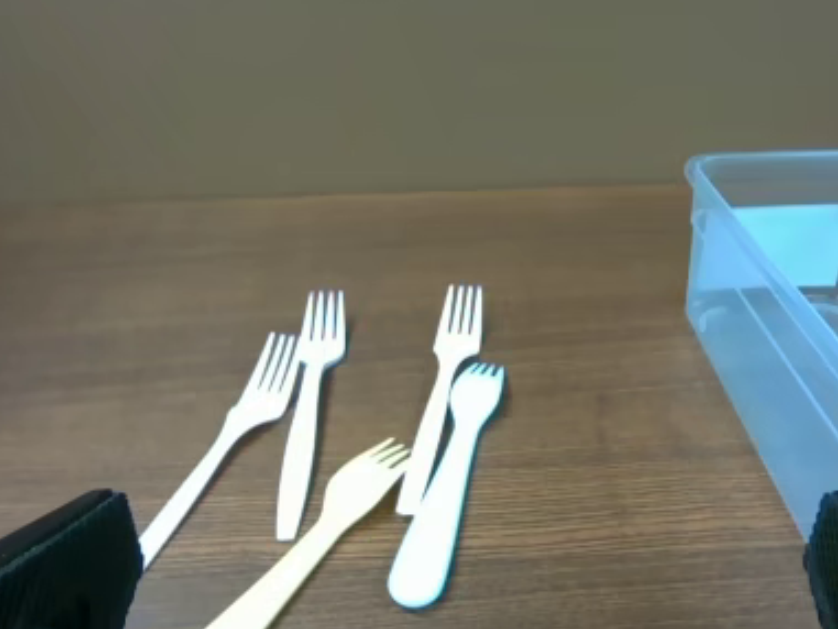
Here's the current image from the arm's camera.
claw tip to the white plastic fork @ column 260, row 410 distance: 12.0 inches
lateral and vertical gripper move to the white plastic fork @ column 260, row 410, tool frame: 4.5 inches left, then 6.2 inches down
